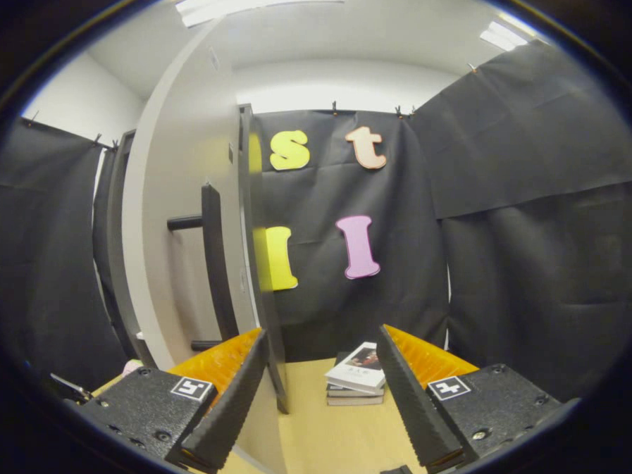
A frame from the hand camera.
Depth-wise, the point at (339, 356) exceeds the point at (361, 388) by 21.8 cm.
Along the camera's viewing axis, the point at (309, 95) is 102.3 cm out.
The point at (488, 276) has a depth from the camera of 68.8 cm.
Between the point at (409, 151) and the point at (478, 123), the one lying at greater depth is the point at (409, 151).
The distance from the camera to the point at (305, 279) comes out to 87.5 cm.
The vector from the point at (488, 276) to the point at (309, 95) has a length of 133.1 cm.
